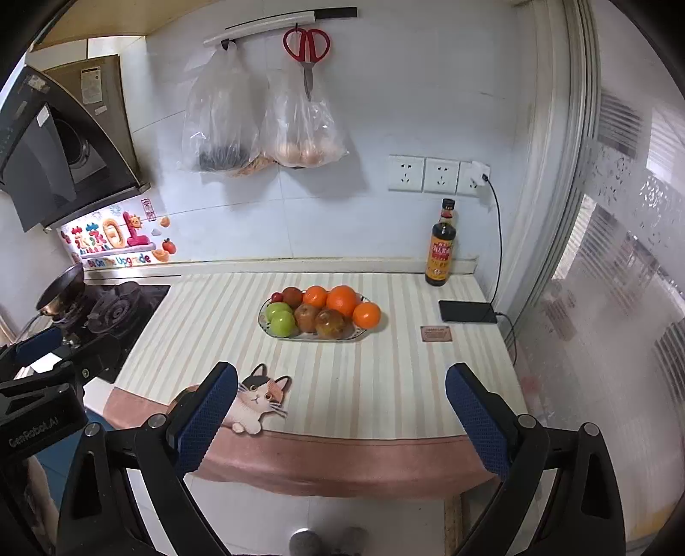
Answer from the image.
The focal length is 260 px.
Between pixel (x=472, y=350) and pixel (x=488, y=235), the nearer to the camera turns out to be pixel (x=472, y=350).
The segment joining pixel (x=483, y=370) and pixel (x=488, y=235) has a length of thirty-nine centimetres.
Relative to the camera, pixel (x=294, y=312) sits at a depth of sixty-three centimetres.
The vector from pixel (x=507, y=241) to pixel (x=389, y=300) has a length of thirty-six centimetres.
